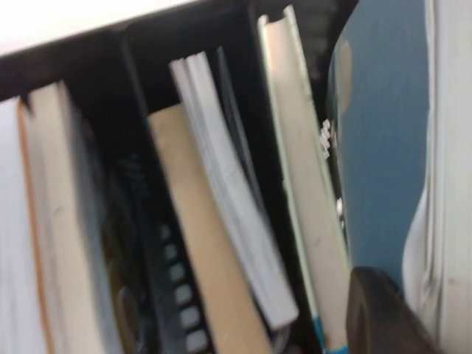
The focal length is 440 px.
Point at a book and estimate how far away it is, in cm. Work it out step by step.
Position in the image: (237, 327)
Edges: (185, 242), (225, 228)
Apparent size = √((225 - 185)² + (242 - 228)²) = 42 px
Real size ≈ 2.2 cm
Distance = focal length × real size / apparent size = 440 × 2.2 / 42 = 23.0 cm
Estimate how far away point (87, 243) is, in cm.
22.1
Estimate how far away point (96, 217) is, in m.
0.252
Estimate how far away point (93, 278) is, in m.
0.213
